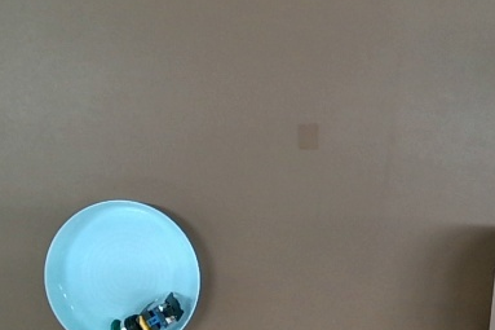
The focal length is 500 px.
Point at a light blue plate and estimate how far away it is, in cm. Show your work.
Position in the image: (119, 254)
Edges: (44, 278), (199, 278)
Size in pixels = 199 - 44 = 155 px
Physical size ~ 18.5 cm
Distance = focal length * physical size / size in pixels = 500 * 18.5 / 155 = 59.7 cm
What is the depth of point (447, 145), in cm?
57.7
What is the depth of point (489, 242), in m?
0.583
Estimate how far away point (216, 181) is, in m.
0.590
